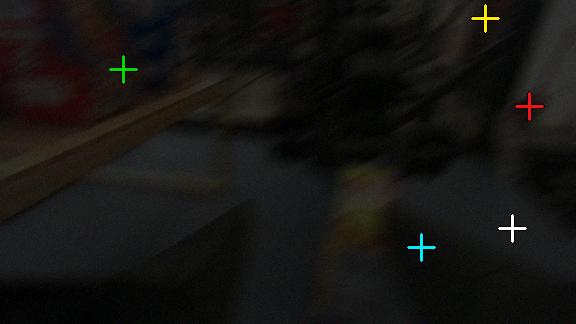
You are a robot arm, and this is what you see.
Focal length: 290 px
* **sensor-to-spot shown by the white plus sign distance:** 39.0 cm
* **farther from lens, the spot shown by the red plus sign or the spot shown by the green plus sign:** the spot shown by the red plus sign
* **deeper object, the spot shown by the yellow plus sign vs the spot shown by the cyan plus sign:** the spot shown by the yellow plus sign
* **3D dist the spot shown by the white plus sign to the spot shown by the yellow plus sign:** 395.7 cm
